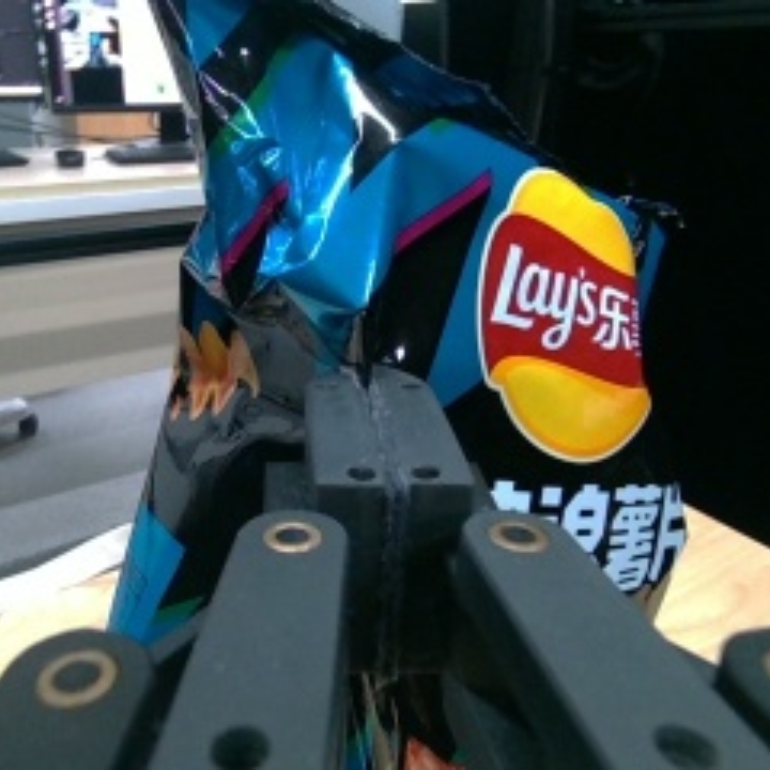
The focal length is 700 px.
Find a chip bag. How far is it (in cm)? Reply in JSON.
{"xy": [405, 248], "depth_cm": 12.1}
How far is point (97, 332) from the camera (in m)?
1.410
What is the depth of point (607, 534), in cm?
14.5
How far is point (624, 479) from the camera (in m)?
0.145
